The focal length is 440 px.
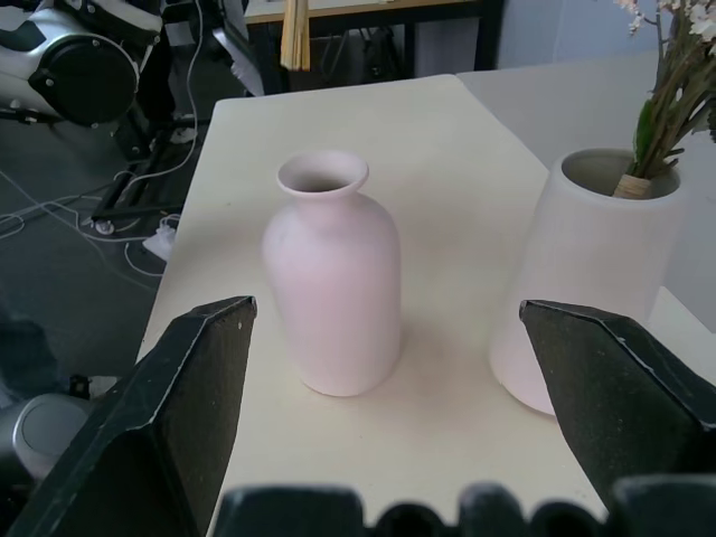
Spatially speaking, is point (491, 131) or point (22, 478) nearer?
point (22, 478)

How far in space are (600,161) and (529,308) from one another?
0.495ft

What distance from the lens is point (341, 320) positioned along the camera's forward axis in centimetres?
23.2

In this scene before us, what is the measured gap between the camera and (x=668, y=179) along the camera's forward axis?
0.20 meters

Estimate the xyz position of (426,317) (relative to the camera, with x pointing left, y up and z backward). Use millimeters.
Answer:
(-55, -36, -326)

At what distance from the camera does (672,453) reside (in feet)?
0.20

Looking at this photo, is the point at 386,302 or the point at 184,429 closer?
the point at 184,429

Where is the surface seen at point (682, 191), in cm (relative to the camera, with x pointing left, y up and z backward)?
(-13.8, 3.2, -18.1)

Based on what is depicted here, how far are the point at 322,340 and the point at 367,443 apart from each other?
0.226 ft

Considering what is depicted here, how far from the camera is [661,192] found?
0.19 m

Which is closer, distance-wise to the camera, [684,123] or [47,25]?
[684,123]

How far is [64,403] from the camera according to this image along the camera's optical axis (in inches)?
15.89

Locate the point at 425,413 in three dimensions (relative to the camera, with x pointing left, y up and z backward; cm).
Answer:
(-4.5, -8.9, -26.9)

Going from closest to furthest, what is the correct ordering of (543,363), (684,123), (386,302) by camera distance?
(543,363) < (684,123) < (386,302)

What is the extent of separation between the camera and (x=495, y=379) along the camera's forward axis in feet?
0.93

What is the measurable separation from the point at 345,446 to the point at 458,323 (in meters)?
0.12

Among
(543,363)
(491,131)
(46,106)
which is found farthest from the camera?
(491,131)

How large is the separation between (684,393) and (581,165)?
184mm

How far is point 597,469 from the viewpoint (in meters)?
0.08

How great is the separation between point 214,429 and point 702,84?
205 millimetres

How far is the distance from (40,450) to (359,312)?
12.97 inches

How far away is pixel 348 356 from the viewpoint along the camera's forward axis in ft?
0.82

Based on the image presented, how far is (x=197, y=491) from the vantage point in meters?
0.07
